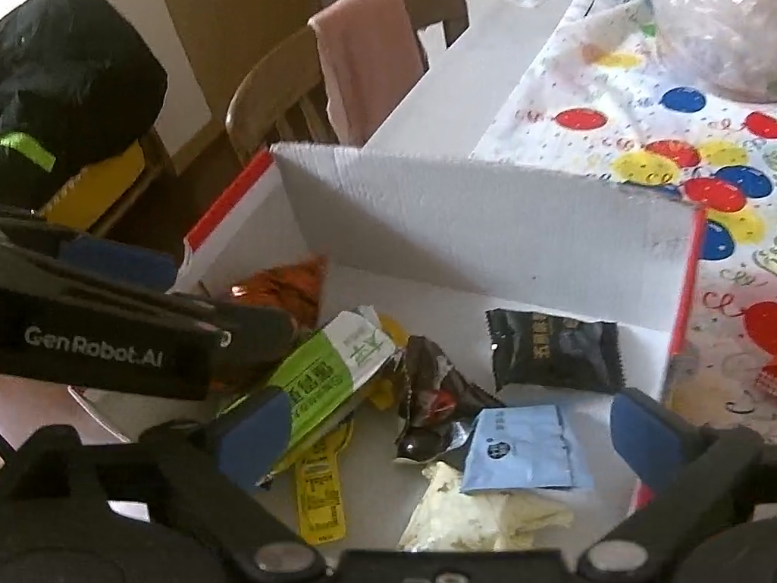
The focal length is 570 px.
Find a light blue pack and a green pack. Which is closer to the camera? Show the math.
Light blue pack: pixel (522, 447), depth ≈ 26.5 cm
Green pack: pixel (321, 376), depth ≈ 30.6 cm
Comparison: 26.5 < 30.6
Closer to the camera: light blue pack
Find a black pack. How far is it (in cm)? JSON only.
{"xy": [553, 349], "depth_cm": 31.0}
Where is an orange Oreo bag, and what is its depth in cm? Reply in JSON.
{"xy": [284, 285], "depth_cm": 33.5}
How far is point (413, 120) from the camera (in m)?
0.568
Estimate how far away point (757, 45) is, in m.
0.459
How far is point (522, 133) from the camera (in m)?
0.514
